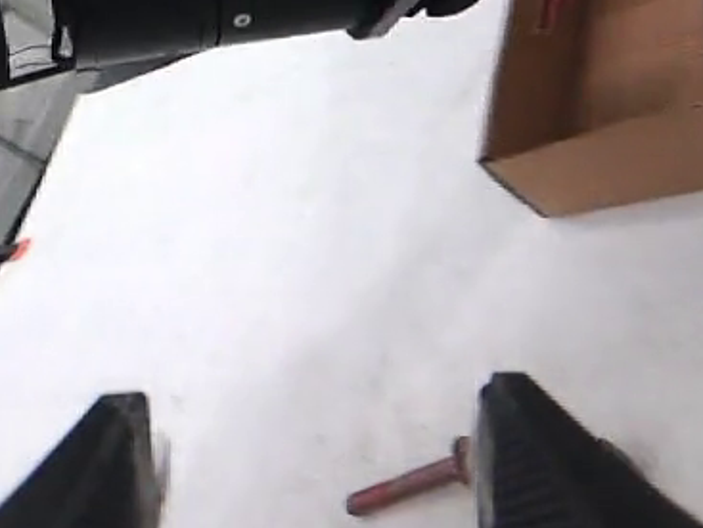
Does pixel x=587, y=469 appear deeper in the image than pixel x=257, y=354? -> no
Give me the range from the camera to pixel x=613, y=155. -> around 358 mm
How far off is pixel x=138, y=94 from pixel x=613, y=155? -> around 560 mm
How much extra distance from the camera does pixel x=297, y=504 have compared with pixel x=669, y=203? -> around 64 mm
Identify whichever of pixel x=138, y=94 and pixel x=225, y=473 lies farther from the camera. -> pixel x=138, y=94
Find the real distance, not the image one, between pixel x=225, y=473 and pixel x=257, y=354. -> around 65 mm
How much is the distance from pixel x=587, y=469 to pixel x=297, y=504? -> around 347 mm
